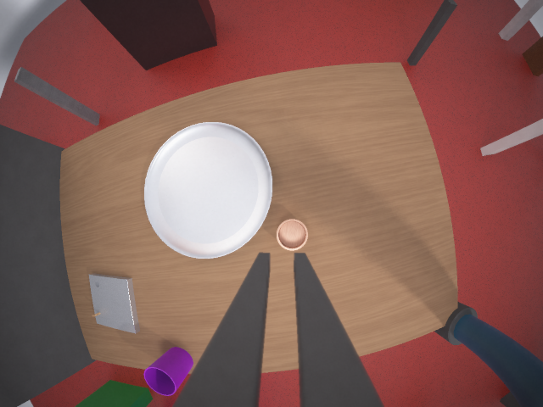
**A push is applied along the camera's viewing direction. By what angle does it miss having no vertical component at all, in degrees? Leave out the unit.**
83

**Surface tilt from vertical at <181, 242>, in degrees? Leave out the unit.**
71

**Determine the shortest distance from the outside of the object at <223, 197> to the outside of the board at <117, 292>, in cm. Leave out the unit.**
12.7

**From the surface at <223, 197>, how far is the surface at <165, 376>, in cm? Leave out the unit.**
39.0

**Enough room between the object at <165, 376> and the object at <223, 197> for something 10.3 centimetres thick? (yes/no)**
yes

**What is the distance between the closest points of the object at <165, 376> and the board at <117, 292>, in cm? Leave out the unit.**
7.7

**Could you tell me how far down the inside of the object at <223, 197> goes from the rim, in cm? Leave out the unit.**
1.4

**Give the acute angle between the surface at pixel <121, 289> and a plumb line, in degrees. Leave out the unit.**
90

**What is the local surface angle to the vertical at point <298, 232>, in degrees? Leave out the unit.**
89

